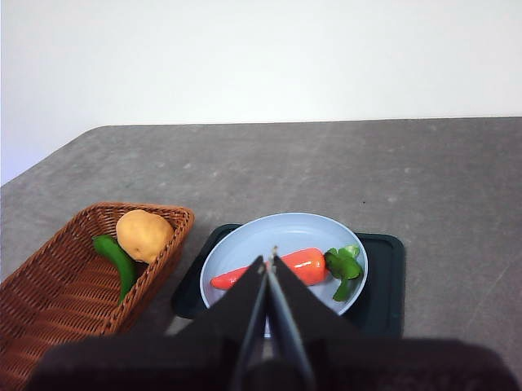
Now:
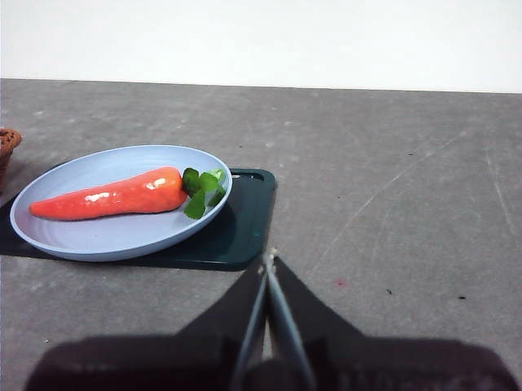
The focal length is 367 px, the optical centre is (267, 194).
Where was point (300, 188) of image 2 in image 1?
[429, 256]
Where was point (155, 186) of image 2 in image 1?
[304, 266]
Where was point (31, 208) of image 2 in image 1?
[213, 282]
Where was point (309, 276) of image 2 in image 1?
hidden
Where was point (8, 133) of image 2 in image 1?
[185, 213]
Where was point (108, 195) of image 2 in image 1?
hidden
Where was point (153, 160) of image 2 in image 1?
[293, 227]
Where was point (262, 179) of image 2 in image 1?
[390, 246]
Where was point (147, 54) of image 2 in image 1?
[267, 99]
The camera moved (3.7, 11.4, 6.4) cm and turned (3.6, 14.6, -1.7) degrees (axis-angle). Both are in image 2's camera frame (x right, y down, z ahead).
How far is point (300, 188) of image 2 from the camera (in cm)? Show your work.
Same point in image 1: (429, 256)
Lens distortion: small
Corrected for the turn = (429, 256) rotated by (-3.6, -14.6, 1.7) degrees = (326, 278)
Disparity in y = 278 - 188 = 90 px
Pixels from centre = 278 - 194 = 84 px
Depth = (focal length * move down - pixels from centre * move ahead) / disparity = (367 * 11.4 - 84 * 6.4) / 90 = (4183.8 - 537.6) / 90 = 3646.2 / 90 = 40.5 cm
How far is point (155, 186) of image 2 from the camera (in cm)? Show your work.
Same point in image 1: (304, 266)
Lens distortion: small
Corrected for the turn = (304, 266) rotated by (-3.6, -14.6, 1.7) degrees = (207, 291)
Disparity in y = 291 - 186 = 105 px
Pixels from centre = 291 - 194 = 97 px
Depth = (focal length * move down - pixels from centre * move ahead) / disparity = (367 * 11.4 - 97 * 6.4) / 105 = (4183.8 - 620.8) / 105 = 3563 / 105 = 33.9 cm
